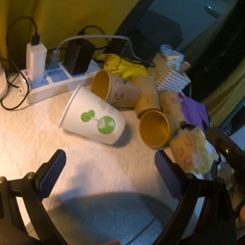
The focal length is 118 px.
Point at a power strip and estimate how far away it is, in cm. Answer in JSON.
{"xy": [48, 85], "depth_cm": 17.8}
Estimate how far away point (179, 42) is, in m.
0.427
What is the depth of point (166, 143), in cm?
25.5
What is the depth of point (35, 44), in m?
0.134
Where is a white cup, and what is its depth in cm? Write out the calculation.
Position in the image: (94, 122)
Edges: (87, 137), (102, 99)
Span in pixels = sqrt((102 - 87)^2 + (137 - 99)^2) = 41 px
Actual span: about 5.6 cm
Depth = focal length * actual span / span in pixels = 118 * 5.6 / 41 = 16.1 cm
